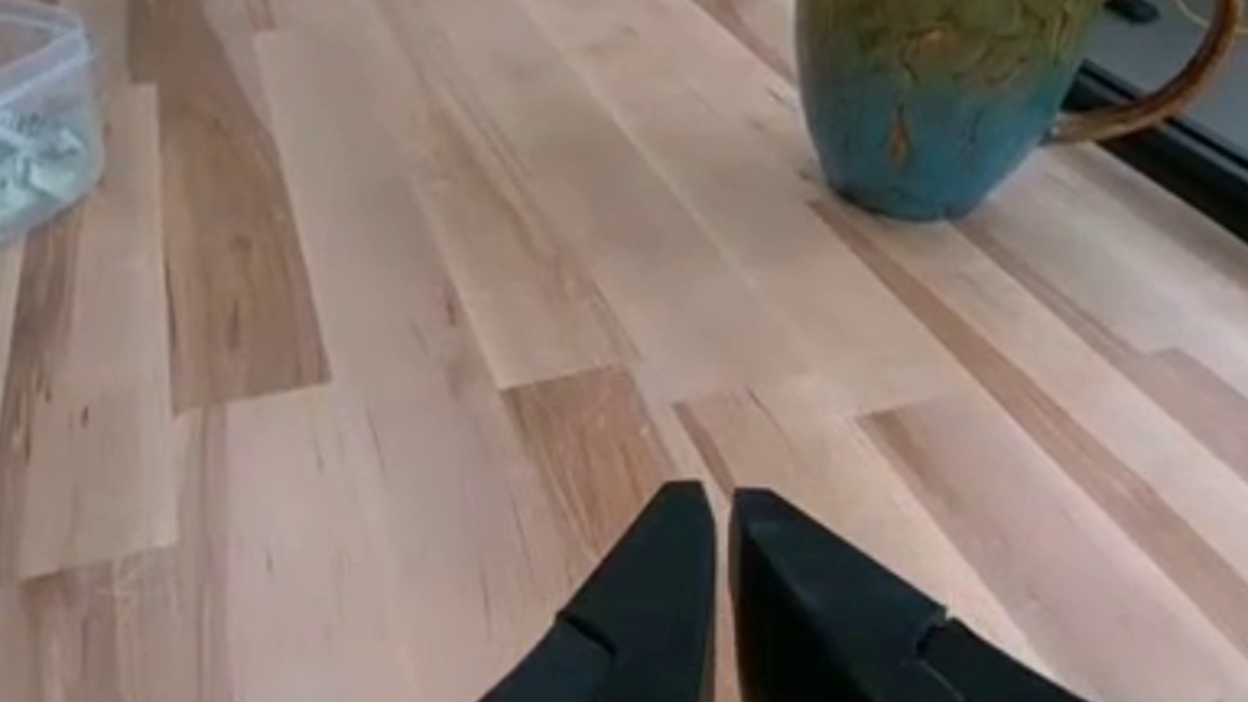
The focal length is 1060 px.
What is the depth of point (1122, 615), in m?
0.245
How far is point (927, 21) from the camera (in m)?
0.323
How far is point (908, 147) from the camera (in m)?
0.356
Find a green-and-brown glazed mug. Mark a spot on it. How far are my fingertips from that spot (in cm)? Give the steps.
Where the fingertips would meet: pixel (736, 525), depth ≈ 10.9 cm
Green-and-brown glazed mug: pixel (973, 17), depth ≈ 31.9 cm
Forward = object depth - fingertip depth = 31.9 - 10.9 = 21.0 cm
Right of the fingertips ≈ 9.2 cm
Down from the fingertips ≈ -11.8 cm
Total distance = √(forward² + right² + down²) = √(21.0² + 9.2² + (-11.8)²) = 25.8 cm
